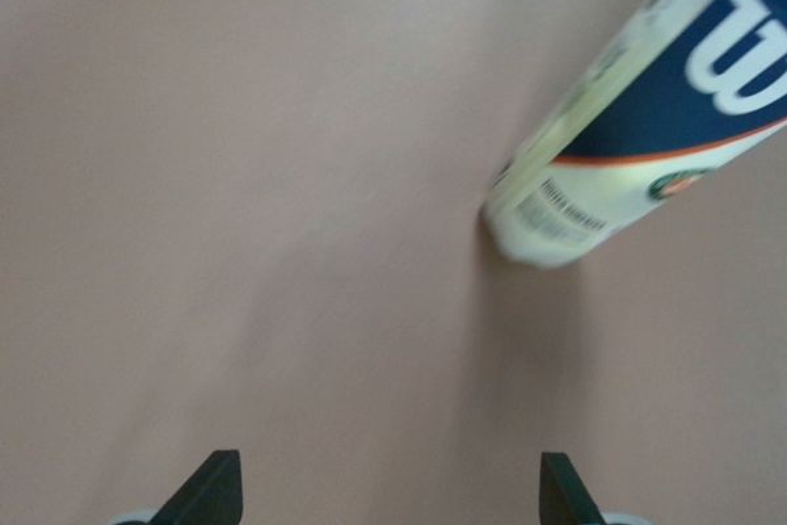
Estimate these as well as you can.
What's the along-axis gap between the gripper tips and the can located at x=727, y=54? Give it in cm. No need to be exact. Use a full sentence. Moving straight along its axis, the tool tip reaches the level of the can located at x=727, y=54 after 1 cm.
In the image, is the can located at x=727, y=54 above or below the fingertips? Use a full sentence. In the image, the can located at x=727, y=54 is above the fingertips.
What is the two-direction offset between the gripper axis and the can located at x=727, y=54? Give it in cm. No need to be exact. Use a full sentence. The sideways and vertical offset from the gripper's axis to the can located at x=727, y=54 is 11 cm to the right and 14 cm up.
